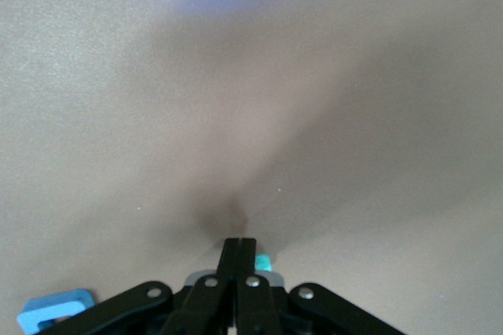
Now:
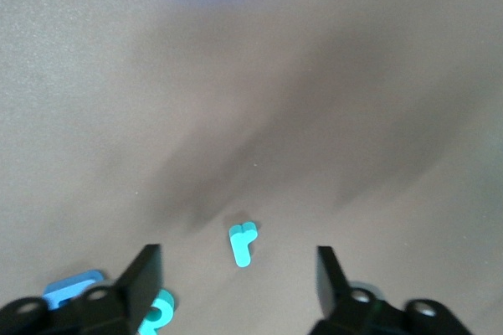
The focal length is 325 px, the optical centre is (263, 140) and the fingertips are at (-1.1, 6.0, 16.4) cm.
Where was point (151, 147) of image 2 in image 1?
[161, 158]
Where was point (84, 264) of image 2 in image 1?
[71, 281]
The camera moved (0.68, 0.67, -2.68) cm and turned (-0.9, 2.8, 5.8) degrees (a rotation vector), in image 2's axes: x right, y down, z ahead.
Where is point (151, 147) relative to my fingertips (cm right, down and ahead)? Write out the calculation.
Same point in image 1: (161, 158)
Lens distortion: small
With the camera's turn undone = (161, 158) rotated by (0.9, -2.8, -5.8) degrees = (146, 164)
Disparity in y = 164 − 147 = 17 px
Pixels from centre = 164 − 140 = 24 px
Depth = (focal length × move down − pixels from centre × move ahead) / disparity = (325 × 0.67 − 24 × (-2.68)) / 17 = (217.75 − (-64.32)) / 17 = 282.07 / 17 = 16.6 cm
Right of the camera = (x − centre x) × depth / focal length = (151 − 263) × 16.6 / 325 = -5.7 cm
Down from the camera = (y − centre y) × depth / focal length = (147 − 140) × 16.6 / 325 = 0.4 cm
Offset = (right, down, depth) − fingertips = (-5.7, 0.4, 16.6) − (-1.1, 6.0, 16.4) = (-4.6, -5.6, 0.2) cm
Between the fingers? no
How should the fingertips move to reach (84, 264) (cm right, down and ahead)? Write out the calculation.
Same point in image 1: (71, 281)
Lens distortion: small
With the camera's turn undone = (71, 281) rotated by (0.9, -2.8, -5.8) degrees = (66, 299)
Disparity in y = 299 − 264 = 35 px
Pixels from centre = 299 − 140 = 159 px
Depth = (focal length × move down − pixels from centre × move ahead) / disparity = (325 × 0.67 − 159 × (-2.68)) / 35 = (217.75 − (-426.12)) / 35 = 643.87 / 35 = 18.4 cm
Right of the camera ≈ -10.3 cm
Down from the camera ≈ 7.1 cm
Offset = (right, down, depth) − fingertips = (-10.3, 7.1, 18.4) − (-1.1, 6.0, 16.4) = (-9.2, 1.1, 2.0) cm
Between the fingers? no
